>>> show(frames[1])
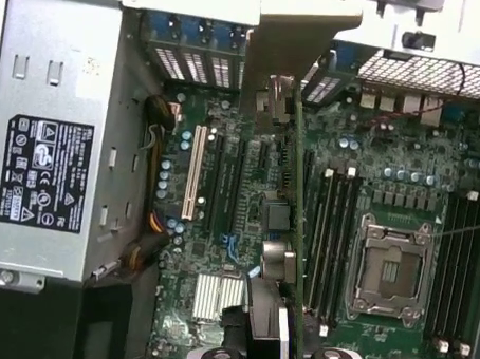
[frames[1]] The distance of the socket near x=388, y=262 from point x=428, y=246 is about 4.2 cm.
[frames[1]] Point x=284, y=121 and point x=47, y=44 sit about 18.1 cm from each other.
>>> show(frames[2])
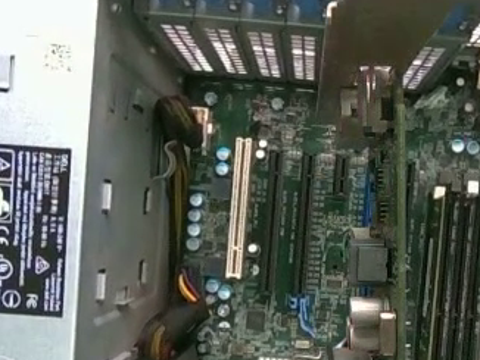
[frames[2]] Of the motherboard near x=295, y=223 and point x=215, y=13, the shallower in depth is point x=215, y=13.
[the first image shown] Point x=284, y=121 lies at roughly 12.9 cm from the camera.
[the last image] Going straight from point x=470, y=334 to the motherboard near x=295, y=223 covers 13.1 cm.
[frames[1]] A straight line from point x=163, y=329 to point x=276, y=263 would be 28.8 cm long.
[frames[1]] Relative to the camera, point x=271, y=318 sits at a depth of 12.3 cm.
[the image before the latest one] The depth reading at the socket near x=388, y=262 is 38.7 cm.
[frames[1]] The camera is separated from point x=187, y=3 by 24.4 cm.
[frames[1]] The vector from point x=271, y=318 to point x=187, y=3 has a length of 19.2 cm.
